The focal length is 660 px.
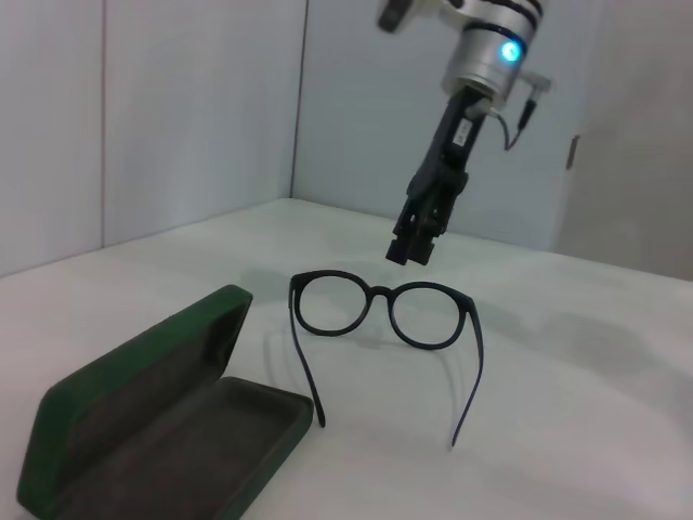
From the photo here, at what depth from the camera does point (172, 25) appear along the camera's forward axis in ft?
2.245

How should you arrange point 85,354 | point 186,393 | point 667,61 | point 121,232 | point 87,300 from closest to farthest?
point 186,393 < point 85,354 < point 87,300 < point 121,232 < point 667,61

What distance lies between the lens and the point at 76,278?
1.938ft

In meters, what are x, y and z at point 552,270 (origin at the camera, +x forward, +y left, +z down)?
(0.790, -0.254, 0.009)

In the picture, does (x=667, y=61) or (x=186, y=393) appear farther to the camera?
(x=667, y=61)

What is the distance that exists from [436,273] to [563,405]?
0.928 feet

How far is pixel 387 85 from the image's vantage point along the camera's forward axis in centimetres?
91.6

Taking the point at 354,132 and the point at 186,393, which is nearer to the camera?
the point at 186,393

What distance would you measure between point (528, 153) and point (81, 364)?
0.622m

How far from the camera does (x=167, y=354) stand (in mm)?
323

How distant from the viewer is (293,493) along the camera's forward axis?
0.342 meters

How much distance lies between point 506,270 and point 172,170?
39.8 centimetres

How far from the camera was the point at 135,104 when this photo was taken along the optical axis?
26.02 inches

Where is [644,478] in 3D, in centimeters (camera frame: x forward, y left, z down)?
(38.8, -17.8, 12.6)

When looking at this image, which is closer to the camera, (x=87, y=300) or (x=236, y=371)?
(x=236, y=371)

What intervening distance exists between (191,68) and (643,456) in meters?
0.579

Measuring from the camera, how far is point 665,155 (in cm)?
87.0

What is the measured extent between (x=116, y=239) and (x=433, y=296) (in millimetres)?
329

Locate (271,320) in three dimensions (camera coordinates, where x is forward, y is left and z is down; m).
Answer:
(0.552, 0.057, 0.048)

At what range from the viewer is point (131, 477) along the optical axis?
1.074 feet

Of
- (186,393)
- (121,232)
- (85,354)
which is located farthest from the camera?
(121,232)

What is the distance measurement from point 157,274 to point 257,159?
32.6cm

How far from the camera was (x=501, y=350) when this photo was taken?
1.784 feet
